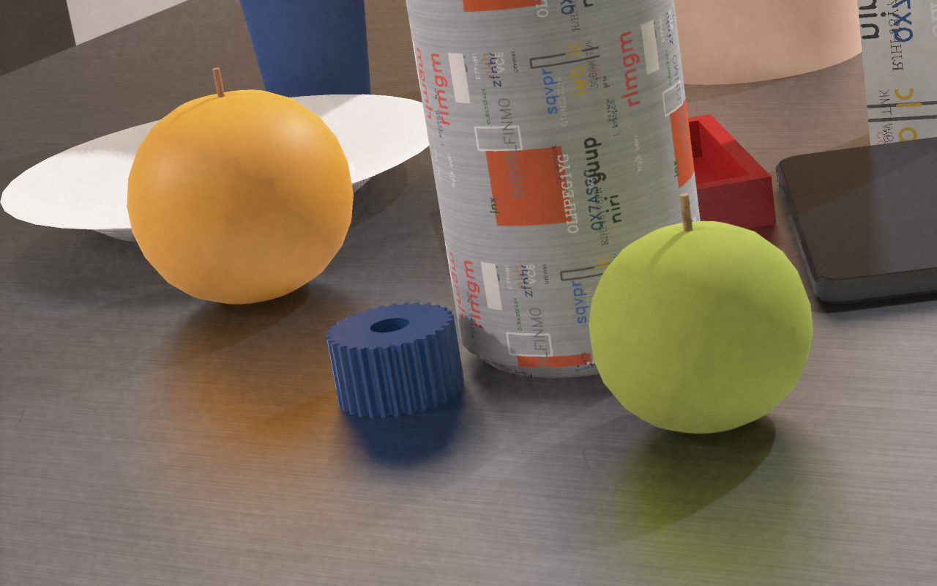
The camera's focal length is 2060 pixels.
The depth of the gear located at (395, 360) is 61.3 cm.
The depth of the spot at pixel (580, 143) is 59.5 cm.
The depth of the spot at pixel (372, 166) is 86.1 cm.
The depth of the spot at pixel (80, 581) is 54.1 cm.
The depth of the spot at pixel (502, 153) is 60.0 cm.
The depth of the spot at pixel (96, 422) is 65.0 cm.
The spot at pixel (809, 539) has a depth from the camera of 50.1 cm.
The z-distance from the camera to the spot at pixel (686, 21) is 93.5 cm.
